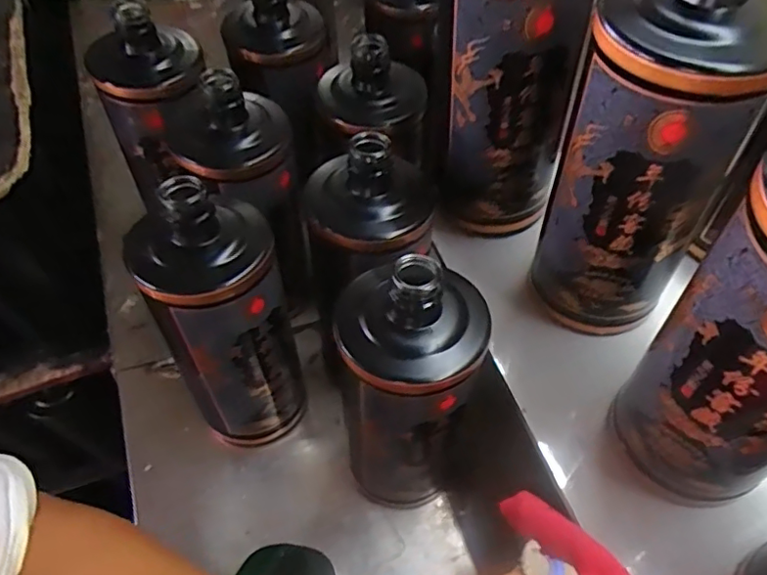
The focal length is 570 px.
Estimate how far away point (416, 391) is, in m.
0.302
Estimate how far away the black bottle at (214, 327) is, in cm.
36.7
